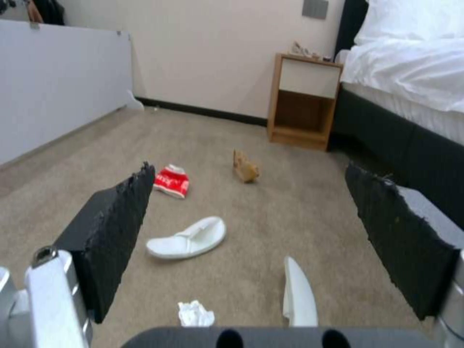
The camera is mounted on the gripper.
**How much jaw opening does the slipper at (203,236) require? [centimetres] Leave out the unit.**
8.2

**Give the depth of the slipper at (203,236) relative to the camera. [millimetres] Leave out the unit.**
752

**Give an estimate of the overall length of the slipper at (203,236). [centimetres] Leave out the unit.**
23.9

